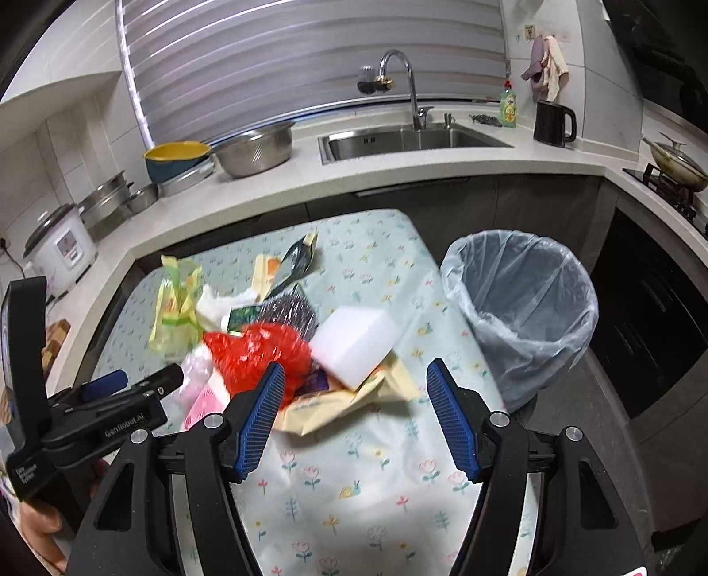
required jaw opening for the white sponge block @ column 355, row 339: 6.8 centimetres.
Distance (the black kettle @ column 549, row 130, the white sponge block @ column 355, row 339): 101.7 centimetres.
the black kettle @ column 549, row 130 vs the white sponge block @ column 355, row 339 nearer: The white sponge block.
